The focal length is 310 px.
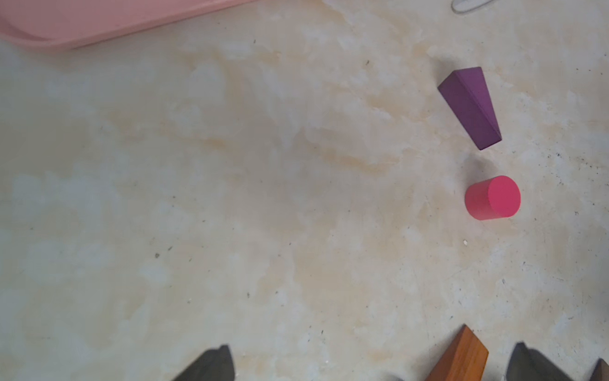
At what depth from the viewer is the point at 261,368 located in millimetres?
208

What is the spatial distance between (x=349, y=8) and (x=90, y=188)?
0.717 ft

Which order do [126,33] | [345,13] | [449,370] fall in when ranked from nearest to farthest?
[449,370] → [126,33] → [345,13]

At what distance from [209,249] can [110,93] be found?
11.3 cm

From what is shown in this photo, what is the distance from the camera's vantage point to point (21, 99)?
219 millimetres

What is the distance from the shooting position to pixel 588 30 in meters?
0.278

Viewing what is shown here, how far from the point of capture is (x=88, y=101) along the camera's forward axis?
223 mm

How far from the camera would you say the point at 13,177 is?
0.213 metres

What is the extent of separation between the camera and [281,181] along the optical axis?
22.6 cm

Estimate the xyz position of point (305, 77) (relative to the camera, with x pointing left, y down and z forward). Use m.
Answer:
(-0.003, -0.080, 0.239)

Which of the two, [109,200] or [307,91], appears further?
[307,91]

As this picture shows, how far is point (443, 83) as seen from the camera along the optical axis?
237mm

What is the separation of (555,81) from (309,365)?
0.325 meters

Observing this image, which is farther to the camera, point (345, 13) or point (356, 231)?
point (345, 13)

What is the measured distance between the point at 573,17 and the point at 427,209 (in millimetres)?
267

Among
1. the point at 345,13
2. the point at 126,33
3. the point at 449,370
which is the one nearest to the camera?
the point at 449,370

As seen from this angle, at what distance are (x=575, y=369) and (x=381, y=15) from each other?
1.064 ft

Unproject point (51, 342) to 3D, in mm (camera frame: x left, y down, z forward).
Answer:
(136, 78, 202)

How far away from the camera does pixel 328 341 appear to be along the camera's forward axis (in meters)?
0.214

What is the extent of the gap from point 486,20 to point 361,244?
23.4cm

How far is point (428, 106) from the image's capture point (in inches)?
9.68

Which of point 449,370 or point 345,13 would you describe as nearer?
point 449,370

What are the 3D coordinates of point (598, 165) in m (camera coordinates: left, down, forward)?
(-0.287, -0.023, 0.256)
